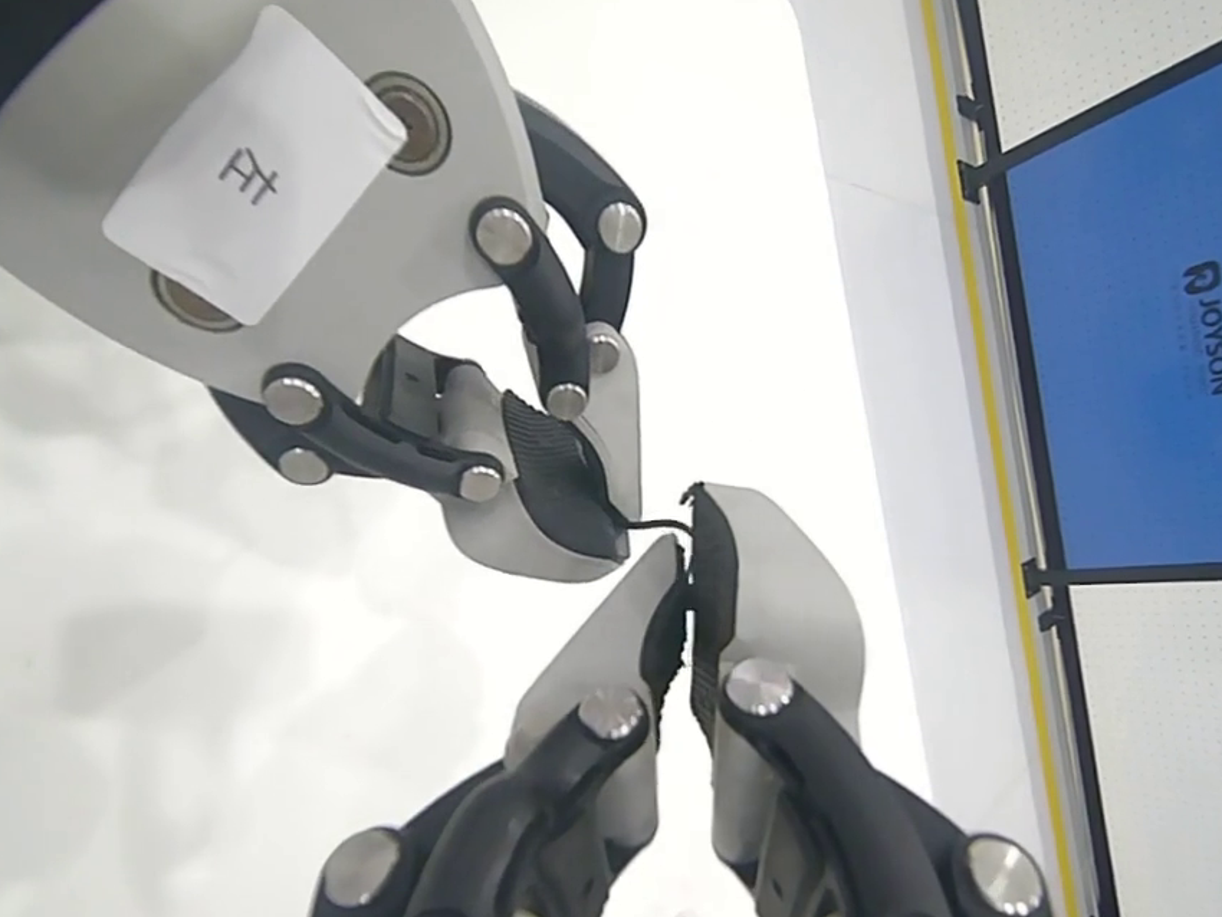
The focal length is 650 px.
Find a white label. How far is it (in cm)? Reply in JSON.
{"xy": [237, 196], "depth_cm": 8.7}
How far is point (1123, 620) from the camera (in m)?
2.111
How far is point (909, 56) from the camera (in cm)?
198.7
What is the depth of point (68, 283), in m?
0.088
